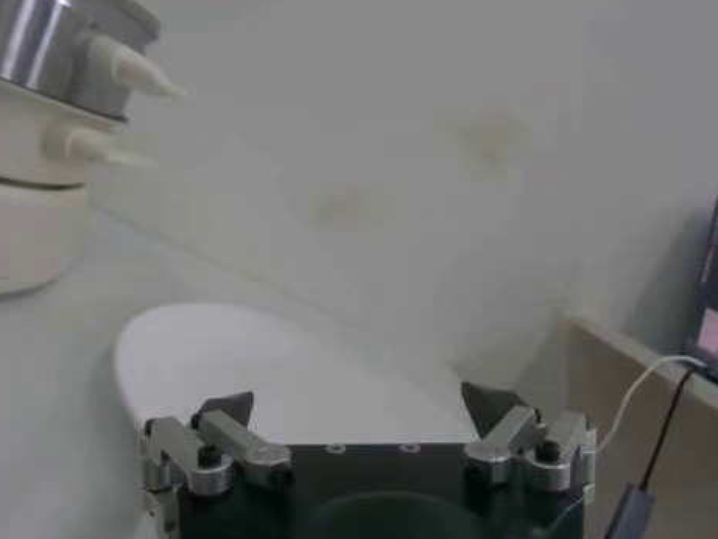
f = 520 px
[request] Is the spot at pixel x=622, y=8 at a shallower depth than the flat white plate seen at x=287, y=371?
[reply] No.
